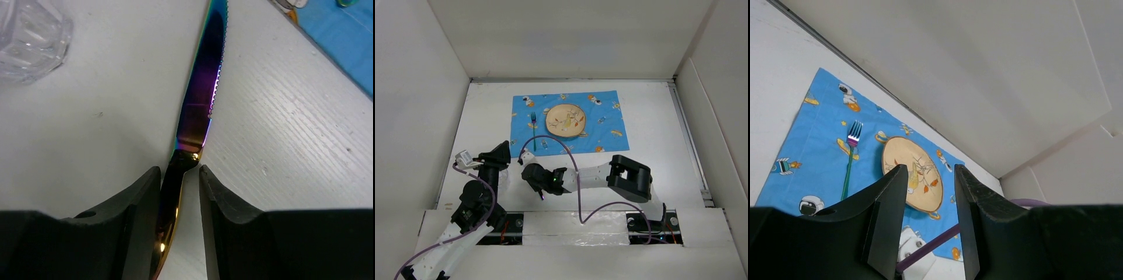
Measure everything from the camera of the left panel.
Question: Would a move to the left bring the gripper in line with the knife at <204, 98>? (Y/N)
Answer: N

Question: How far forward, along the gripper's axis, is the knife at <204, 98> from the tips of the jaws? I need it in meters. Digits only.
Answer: 0.029

